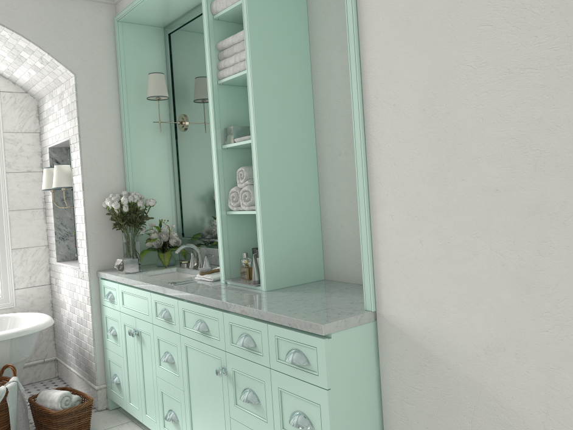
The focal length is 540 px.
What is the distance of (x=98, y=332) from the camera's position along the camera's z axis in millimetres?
4460

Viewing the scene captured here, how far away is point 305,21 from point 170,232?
210 centimetres

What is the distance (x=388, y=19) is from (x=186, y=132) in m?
2.70

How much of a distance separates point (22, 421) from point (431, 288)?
3.27 m

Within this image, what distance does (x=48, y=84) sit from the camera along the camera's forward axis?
478 centimetres

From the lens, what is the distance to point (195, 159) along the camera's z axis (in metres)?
4.49

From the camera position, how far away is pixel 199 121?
4.39 meters

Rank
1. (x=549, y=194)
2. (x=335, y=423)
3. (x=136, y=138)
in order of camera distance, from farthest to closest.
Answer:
1. (x=136, y=138)
2. (x=335, y=423)
3. (x=549, y=194)

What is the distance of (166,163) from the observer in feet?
15.6

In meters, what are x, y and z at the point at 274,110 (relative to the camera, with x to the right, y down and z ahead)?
(-0.07, -0.60, 3.08)

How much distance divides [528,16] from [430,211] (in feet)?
2.54

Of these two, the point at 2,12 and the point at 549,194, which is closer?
the point at 549,194

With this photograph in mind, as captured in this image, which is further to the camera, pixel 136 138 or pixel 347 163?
pixel 136 138

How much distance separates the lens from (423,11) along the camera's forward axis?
2066mm

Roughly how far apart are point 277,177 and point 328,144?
1.23ft

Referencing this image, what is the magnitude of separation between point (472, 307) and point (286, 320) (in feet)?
2.68

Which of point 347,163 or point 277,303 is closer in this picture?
point 277,303

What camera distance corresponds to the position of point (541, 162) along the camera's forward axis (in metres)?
1.75

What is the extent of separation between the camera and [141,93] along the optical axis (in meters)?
4.62

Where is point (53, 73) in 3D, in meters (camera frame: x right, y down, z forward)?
(-1.96, -1.19, 4.52)

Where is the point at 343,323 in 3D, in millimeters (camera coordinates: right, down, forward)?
(243, 460, 2292)

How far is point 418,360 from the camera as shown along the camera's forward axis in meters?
2.23

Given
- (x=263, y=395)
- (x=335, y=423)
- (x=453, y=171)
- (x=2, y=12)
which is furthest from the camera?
(x=2, y=12)
